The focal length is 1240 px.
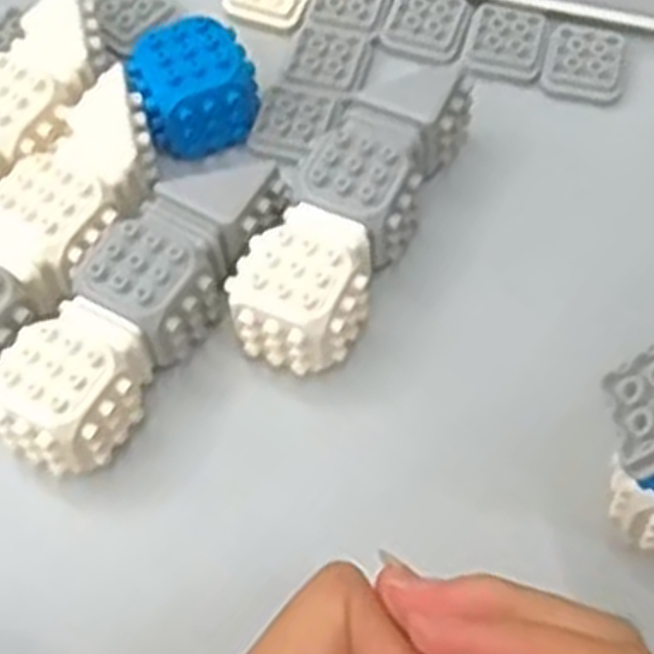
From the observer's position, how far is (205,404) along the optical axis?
1.248ft

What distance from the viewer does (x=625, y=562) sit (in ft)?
1.148

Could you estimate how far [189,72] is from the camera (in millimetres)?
400

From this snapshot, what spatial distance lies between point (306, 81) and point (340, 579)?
0.211m

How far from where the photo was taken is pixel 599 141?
1.384ft

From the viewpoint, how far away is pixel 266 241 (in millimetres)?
369

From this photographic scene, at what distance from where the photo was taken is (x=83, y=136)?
391 mm

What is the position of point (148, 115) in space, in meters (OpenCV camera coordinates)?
(-0.056, -0.067, 0.405)

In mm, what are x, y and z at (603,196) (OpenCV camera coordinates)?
(92, -44, 412)

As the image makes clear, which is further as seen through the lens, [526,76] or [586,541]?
[526,76]

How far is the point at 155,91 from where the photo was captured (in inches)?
15.84

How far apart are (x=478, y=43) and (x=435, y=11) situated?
0.020 m

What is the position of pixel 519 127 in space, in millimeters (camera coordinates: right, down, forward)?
(66, -68, 426)

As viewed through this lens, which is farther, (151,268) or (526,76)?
(526,76)

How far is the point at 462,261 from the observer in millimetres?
403

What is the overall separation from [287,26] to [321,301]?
0.436ft

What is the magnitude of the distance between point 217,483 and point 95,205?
91mm

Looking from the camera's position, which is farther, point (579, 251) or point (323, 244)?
point (579, 251)

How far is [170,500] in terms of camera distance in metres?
0.364

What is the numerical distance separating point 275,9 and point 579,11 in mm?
107
